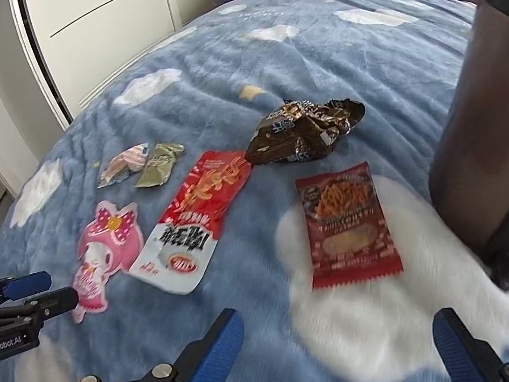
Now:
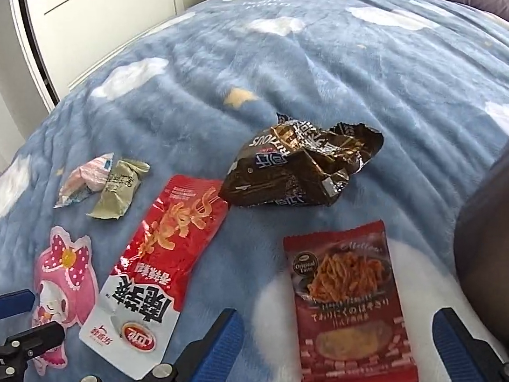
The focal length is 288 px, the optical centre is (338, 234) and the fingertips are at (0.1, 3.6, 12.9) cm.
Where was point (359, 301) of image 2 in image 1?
[352, 213]
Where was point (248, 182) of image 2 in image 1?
[267, 144]
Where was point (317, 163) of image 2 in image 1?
[316, 124]
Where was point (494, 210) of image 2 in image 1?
[449, 146]
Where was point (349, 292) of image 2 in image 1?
[345, 208]
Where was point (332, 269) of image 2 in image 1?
[331, 195]
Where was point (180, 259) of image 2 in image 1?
[217, 205]
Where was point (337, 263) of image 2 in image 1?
[335, 190]
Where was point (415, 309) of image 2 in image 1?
[396, 219]
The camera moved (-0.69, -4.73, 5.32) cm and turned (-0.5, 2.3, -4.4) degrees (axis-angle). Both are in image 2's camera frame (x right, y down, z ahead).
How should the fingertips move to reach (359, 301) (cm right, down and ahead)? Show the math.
In image 1: (352, 213)
Lens distortion: small
Corrected for the turn = (352, 213) rotated by (0.5, -2.3, 4.4) degrees = (342, 211)
Disparity in y = 211 - 301 = -90 px
Pixels from centre = 211 - 234 = -23 px
Depth = (focal length * move down - pixels from centre * move ahead) / disparity = (288 * (-4.73) - (-23) * 5.32) / (-90) = (-1362.24 - (-122.36)) / (-90) = -1239.88 / (-90) = 13.8 cm
Right of the camera = (x - centre x) * depth / focal length = (359 - 338) * 13.8 / 288 = 1.0 cm
Down from the camera = (y - centre y) * depth / focal length = (301 - 234) * 13.8 / 288 = 3.2 cm
From the fingertips = (right, down, depth) - fingertips = (1.0, 3.2, 13.8) - (0.1, 3.6, 12.9) = (0.9, -0.4, 0.9) cm
Between the fingers? maybe
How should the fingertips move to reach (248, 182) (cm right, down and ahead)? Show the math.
In image 1: (267, 144)
Lens distortion: too large to triangulate
Estimated depth: about 16.1 cm
Right of the camera: about -5.2 cm
Down from the camera: about -3.0 cm
From the fingertips = (right, down, depth) - fingertips = (-5.2, -3.0, 16.1) - (0.1, 3.6, 12.9) = (-5.3, -6.6, 3.2) cm
Between the fingers? no
